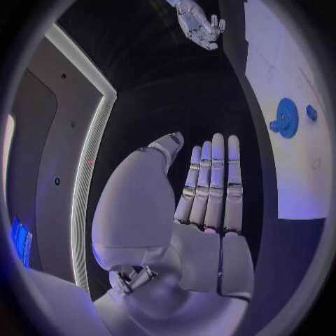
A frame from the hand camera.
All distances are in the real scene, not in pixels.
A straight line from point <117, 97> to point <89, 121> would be 63.3 centimeters long.
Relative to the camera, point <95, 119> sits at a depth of 112.9 centimeters.
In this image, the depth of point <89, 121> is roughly 108.4 centimeters.
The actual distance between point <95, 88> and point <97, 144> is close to 75.9 centimeters.
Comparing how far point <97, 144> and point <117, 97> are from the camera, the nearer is point <97, 144>.
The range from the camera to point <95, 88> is 104.3 centimeters.
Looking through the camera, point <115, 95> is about 133.0 centimeters away.
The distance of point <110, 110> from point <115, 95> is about 27.0 centimeters.
